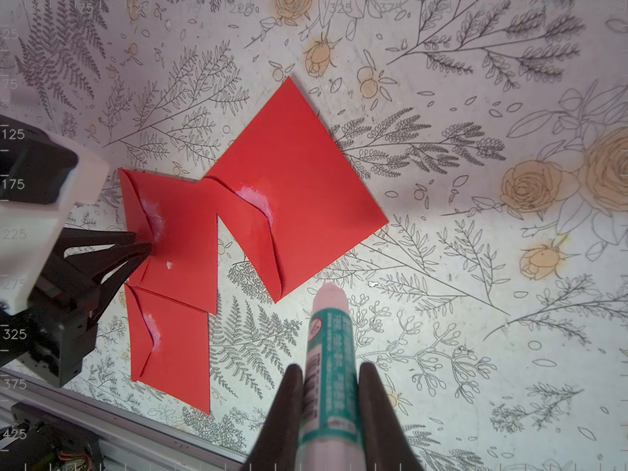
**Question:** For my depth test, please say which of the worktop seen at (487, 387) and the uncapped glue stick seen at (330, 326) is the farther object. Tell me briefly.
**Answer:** My answer is the worktop.

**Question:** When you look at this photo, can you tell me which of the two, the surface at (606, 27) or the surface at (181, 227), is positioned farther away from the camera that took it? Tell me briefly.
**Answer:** Looks like the surface at (181, 227).

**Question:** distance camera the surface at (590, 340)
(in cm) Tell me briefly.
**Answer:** Close to 14.3 cm.

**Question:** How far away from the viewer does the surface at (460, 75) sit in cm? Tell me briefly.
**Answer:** Looks like 14.1 cm.

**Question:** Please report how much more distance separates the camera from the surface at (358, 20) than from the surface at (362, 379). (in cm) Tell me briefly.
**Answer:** Looks like 7.1 cm.

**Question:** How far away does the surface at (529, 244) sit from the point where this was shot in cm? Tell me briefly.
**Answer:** I'd estimate 14.6 cm.

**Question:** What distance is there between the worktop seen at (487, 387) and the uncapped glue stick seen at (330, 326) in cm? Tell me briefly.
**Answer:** About 14.9 cm, straight-line.

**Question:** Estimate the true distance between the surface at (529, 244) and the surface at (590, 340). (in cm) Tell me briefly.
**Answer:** The distance is about 6.2 cm.

